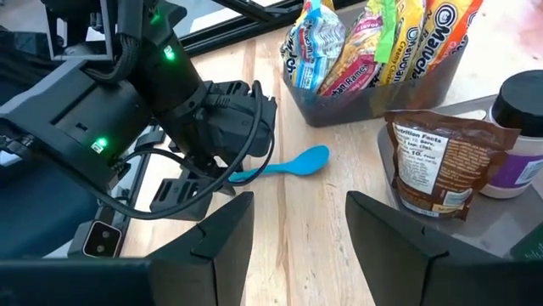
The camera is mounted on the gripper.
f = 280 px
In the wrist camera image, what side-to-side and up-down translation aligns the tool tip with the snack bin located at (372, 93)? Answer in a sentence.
The offset is 107 mm to the right and 9 mm up.
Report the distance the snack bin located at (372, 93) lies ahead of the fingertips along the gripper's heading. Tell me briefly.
About 231 mm along the axis.
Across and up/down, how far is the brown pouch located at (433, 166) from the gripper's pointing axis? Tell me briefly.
Shift 112 mm to the right and 26 mm down.
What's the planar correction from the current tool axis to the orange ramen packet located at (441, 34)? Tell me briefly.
Go 159 mm to the right and 73 mm up.
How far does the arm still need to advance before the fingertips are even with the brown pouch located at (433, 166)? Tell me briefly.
97 mm ahead.
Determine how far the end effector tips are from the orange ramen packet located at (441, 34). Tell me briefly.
267 mm away.
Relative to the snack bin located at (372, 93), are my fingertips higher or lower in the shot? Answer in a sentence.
The fingertips are lower in the shot.
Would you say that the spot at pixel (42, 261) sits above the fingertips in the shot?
No.
